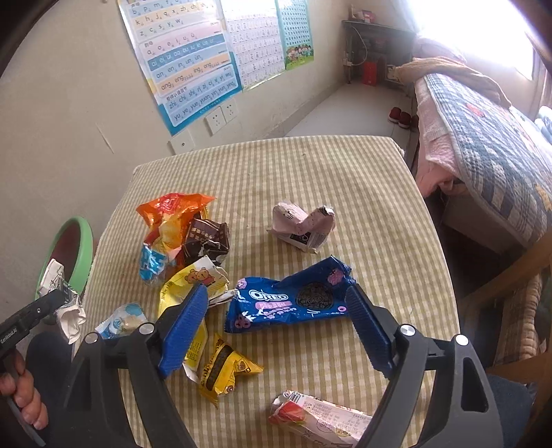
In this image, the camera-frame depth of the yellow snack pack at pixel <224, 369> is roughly 0.142 m.
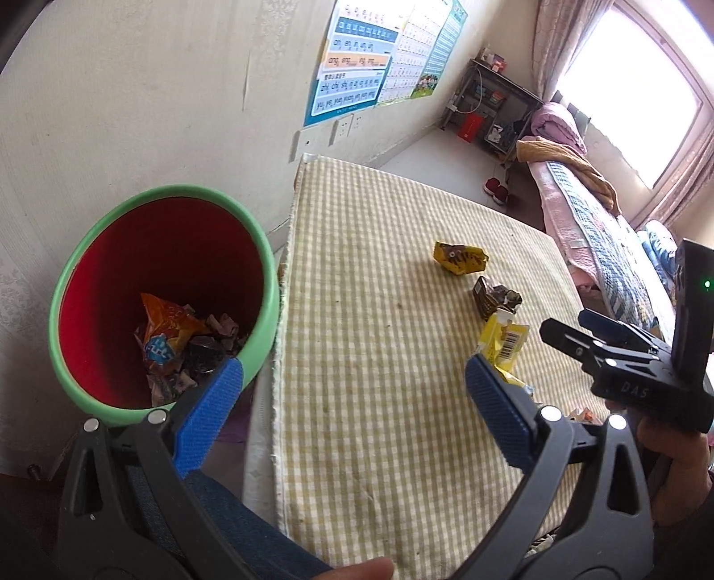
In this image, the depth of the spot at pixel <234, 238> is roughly 0.271 m.
